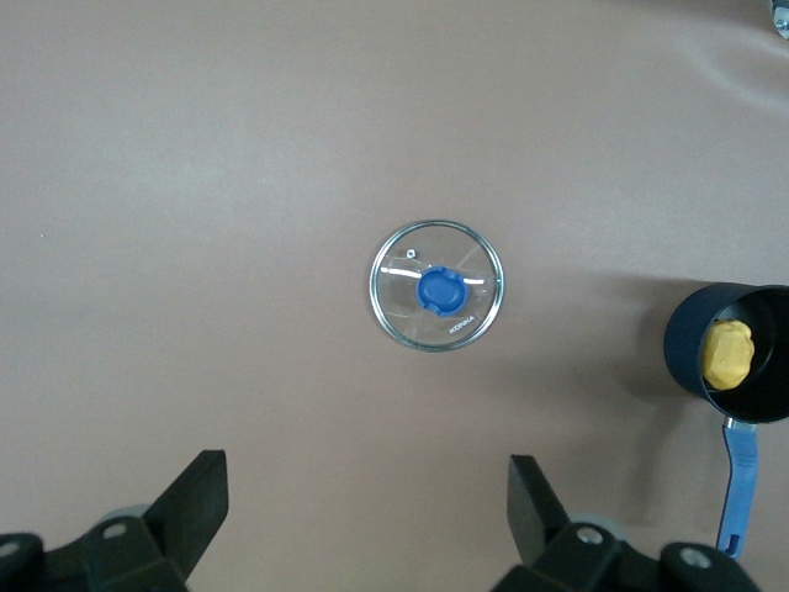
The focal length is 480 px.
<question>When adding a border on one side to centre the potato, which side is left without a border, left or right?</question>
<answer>left</answer>
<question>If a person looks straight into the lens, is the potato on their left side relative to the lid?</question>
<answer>yes</answer>
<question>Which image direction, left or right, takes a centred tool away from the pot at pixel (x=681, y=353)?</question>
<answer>left</answer>
